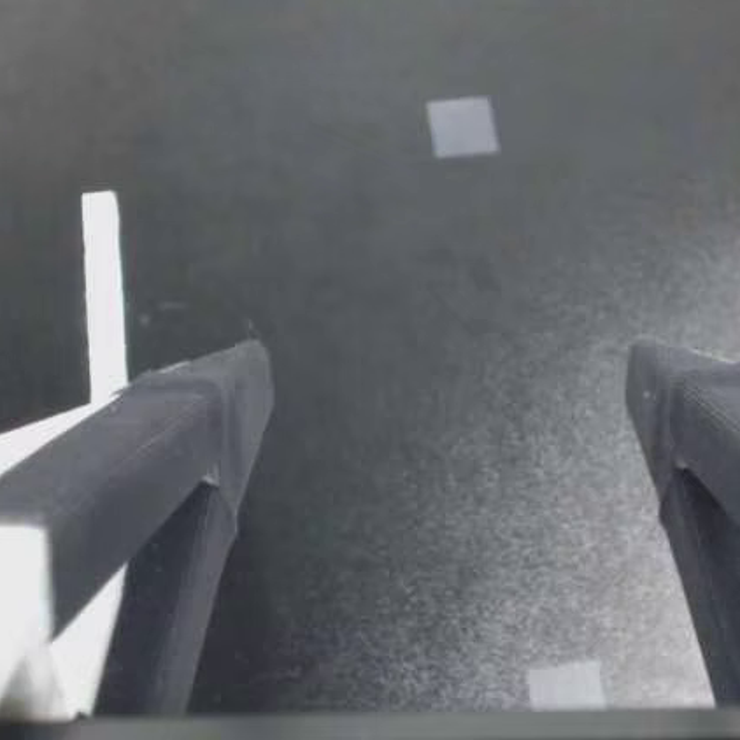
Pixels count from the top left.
Q1. Judging by the image, how wide do you think the small grey square at (460, 128) is?
A1. 2.0 cm.

Q2. If you measured straight from the small grey square at (460, 128) to the white strip at (100, 291) with a ruler, what would you get?
A2. 11.1 cm.

Q3. Could you estimate how far the white strip at (100, 291) is from the camera?
A3. 30.2 cm.

